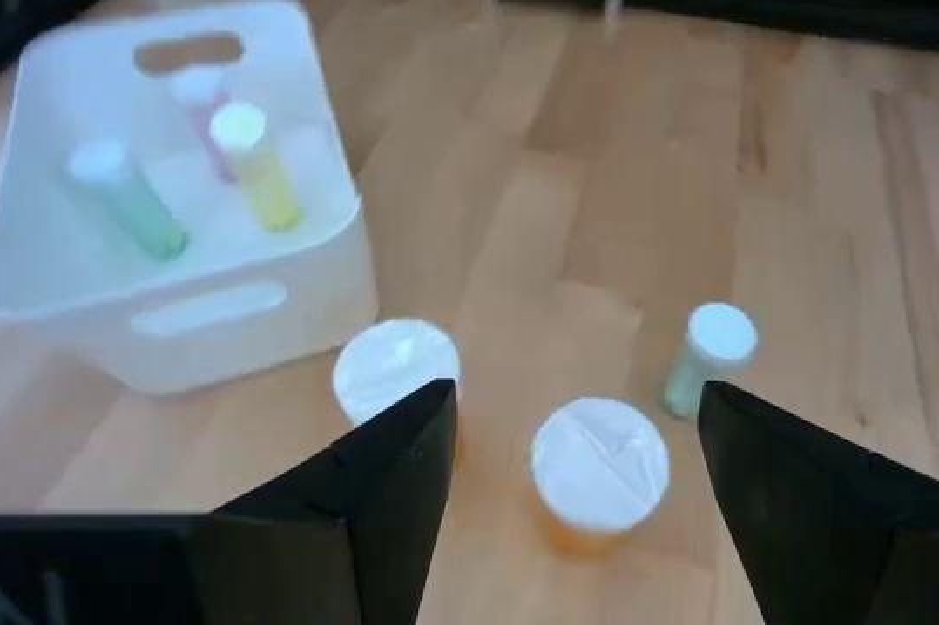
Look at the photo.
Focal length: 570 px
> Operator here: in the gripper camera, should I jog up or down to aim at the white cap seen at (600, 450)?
Needs to go down.
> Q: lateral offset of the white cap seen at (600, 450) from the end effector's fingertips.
For the white cap seen at (600, 450): 14 mm to the right.
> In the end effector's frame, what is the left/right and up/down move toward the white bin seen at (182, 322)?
To center the white bin seen at (182, 322) on the tool axis, the gripper moves 148 mm to the left and 23 mm down.
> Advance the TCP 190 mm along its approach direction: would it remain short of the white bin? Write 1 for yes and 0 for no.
0
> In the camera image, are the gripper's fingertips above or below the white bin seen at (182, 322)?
In the camera image, the gripper's fingertips are below the white bin seen at (182, 322).
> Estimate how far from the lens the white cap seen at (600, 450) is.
The white cap seen at (600, 450) sits about 187 mm away.
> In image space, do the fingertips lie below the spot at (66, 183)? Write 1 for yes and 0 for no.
1.
